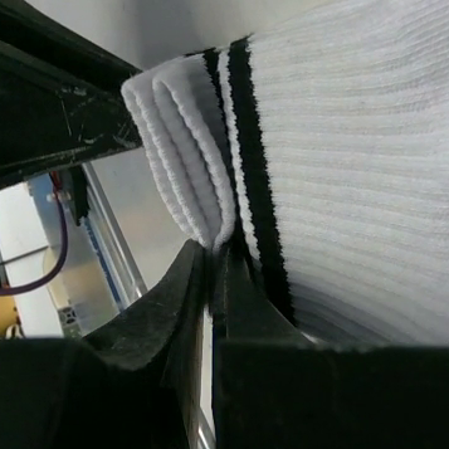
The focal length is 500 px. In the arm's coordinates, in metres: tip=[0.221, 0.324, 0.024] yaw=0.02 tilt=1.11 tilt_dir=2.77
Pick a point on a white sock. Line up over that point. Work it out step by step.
White sock: at (425, 127)
Going straight down, the gripper lands at: (245, 240)
Offset right in the picture ~ 0.057 m
Offset up in the picture ~ 0.060 m
Picture right, in the arm's axes = (cos(yaw), sin(yaw)) = (cos(0.02), sin(0.02)) = (1.000, 0.020)
Picture up, in the arm's axes = (-sin(yaw), cos(yaw)) = (-0.020, 1.000)
Move = offset right * picture right + offset up * picture up = 0.057 * (1.000, 0.020) + 0.060 * (-0.020, 1.000) = (0.056, 0.061) m
Goal = tip + move = (0.221, 0.324) + (0.056, 0.061) = (0.277, 0.385) m
Distance to move = sqrt(0.056**2 + 0.061**2) = 0.083 m
Already lined up (within 0.02 m)? 0.083 >= 0.02, so no
